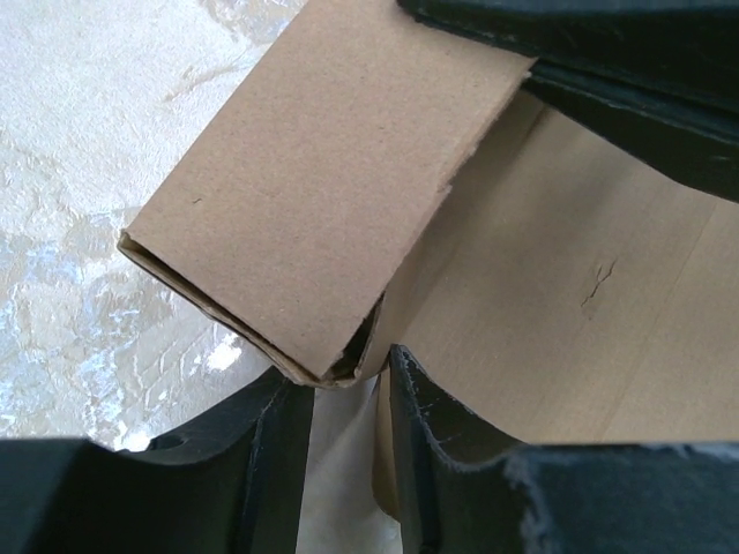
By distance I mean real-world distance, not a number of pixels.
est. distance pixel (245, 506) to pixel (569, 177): 18.3 cm.
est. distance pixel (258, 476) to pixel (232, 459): 1.0 cm.
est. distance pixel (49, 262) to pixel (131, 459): 16.0 cm.
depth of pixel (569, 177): 19.4 cm.
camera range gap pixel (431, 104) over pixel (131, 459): 4.2 cm.
